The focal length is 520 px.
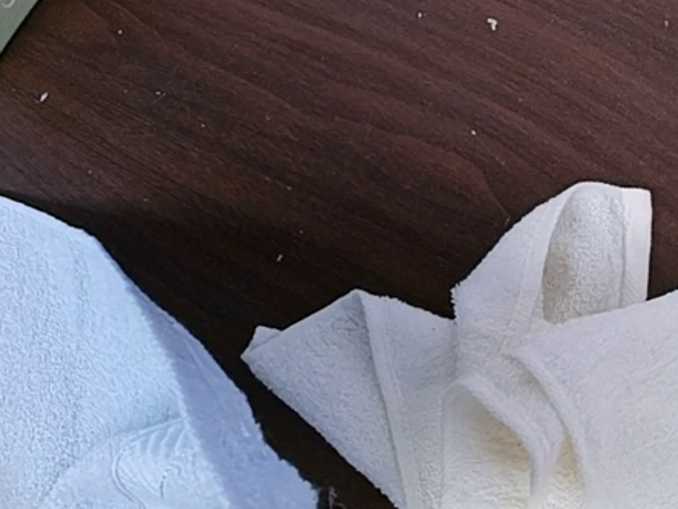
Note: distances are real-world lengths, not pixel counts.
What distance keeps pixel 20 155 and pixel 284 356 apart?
0.175 metres

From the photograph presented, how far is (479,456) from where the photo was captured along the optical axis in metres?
0.145

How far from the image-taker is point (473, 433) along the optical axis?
148mm

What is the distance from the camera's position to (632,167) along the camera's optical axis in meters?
0.187

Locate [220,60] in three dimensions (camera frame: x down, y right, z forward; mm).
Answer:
(-88, -53, 221)

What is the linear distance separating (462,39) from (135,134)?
0.151m

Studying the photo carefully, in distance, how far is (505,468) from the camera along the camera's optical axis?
0.142 metres

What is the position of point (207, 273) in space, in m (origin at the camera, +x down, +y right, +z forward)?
(0.008, -0.052, 0.204)

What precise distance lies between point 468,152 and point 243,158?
0.300 ft

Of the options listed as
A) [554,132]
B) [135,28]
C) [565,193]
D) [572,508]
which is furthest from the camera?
[135,28]

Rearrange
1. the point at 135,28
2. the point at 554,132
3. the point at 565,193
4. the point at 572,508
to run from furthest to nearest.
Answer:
the point at 135,28 > the point at 554,132 > the point at 565,193 > the point at 572,508

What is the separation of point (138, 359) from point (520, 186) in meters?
0.165

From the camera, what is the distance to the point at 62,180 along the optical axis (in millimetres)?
223

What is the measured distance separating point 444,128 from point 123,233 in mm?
142

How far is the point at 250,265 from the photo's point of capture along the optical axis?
202 mm

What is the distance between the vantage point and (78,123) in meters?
0.227

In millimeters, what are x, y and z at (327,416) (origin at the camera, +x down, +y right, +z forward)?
(57, -4, 177)

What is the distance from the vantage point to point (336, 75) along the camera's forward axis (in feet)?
0.692

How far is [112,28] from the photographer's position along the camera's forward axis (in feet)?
0.770

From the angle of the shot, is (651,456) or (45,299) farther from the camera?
(45,299)

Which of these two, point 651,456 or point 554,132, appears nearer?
point 651,456

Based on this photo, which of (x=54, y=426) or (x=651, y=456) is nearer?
(x=651, y=456)

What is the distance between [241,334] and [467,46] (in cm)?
15.1
